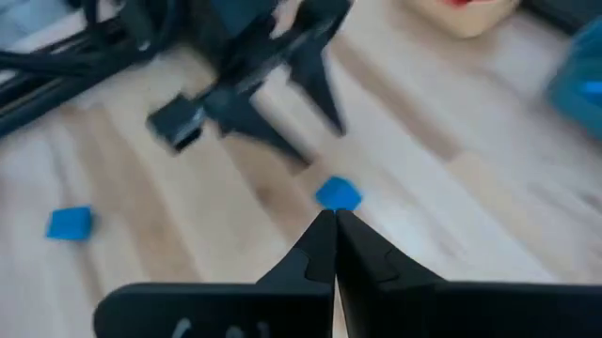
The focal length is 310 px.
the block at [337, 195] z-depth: 30.0 centimeters
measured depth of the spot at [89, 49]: 40.5 centimeters
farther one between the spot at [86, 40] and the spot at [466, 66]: the spot at [86, 40]
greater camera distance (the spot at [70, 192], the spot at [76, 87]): the spot at [76, 87]
